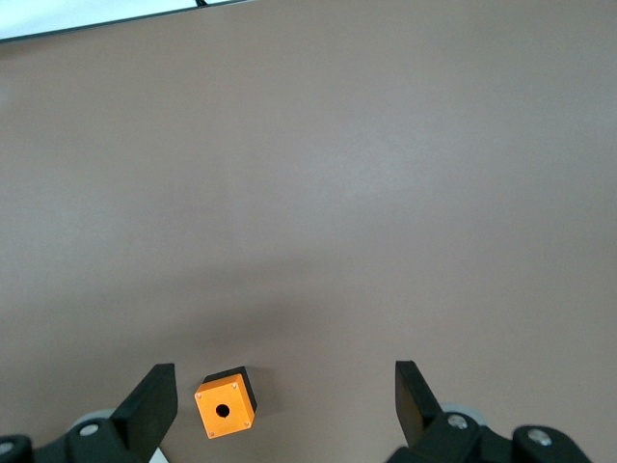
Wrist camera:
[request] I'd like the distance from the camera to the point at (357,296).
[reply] 24.8 in
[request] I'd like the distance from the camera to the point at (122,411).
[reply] 4.5 in
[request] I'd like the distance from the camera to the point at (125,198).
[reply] 24.7 in
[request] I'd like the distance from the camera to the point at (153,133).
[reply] 24.4 in
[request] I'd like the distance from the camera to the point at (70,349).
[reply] 25.5 in
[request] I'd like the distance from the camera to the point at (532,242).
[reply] 24.3 in
